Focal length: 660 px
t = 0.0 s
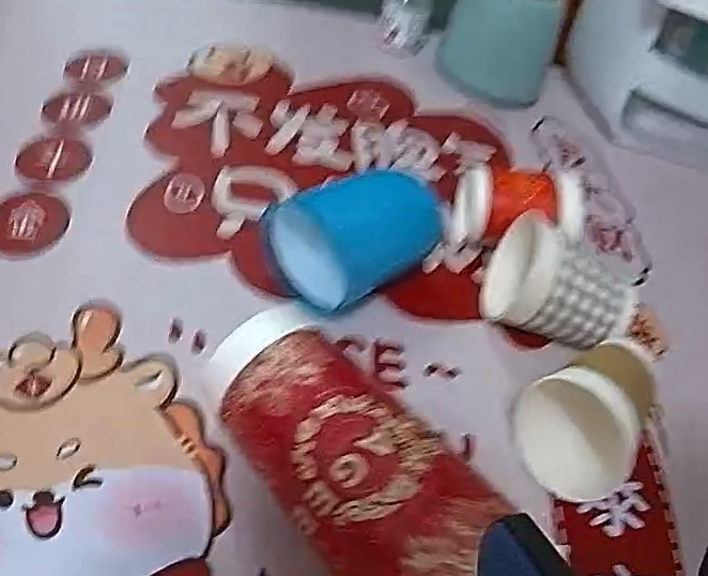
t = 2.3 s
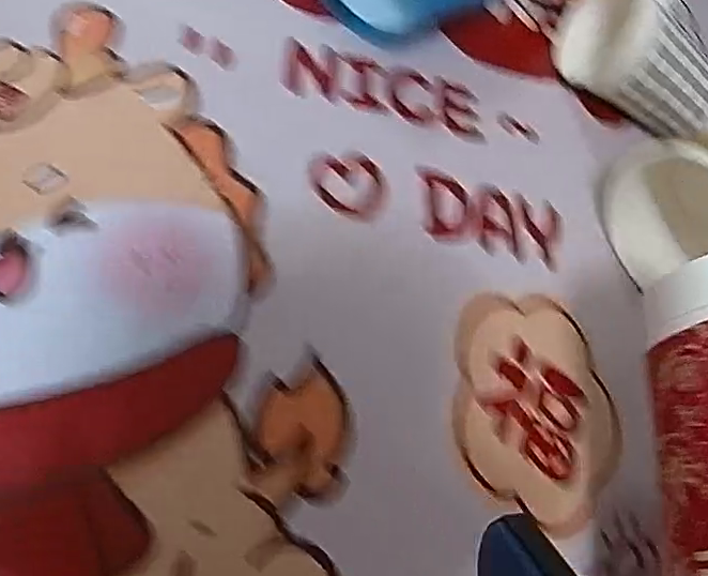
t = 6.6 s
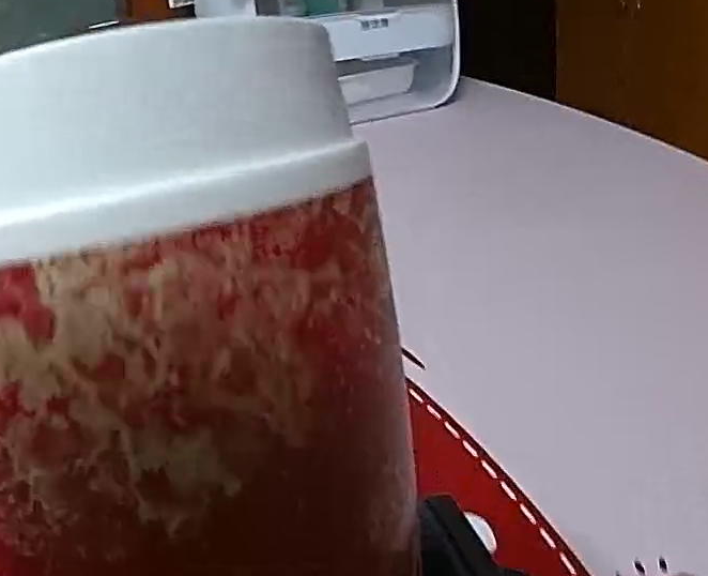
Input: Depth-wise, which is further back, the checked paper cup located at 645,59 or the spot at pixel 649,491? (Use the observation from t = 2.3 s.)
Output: The checked paper cup located at 645,59
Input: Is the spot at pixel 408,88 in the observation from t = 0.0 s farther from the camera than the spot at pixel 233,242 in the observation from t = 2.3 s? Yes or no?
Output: Yes
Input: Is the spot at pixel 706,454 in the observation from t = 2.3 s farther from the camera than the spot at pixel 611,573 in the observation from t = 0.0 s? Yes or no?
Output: No
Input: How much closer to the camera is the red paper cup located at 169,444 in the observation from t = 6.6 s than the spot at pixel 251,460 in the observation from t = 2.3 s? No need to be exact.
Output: 5 inches
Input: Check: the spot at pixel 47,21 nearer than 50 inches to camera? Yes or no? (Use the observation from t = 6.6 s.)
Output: Yes
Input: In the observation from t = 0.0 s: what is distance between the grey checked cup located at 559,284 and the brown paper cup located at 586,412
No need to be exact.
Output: 3 inches
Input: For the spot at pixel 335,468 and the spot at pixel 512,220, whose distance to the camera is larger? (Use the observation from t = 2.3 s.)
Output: The spot at pixel 512,220
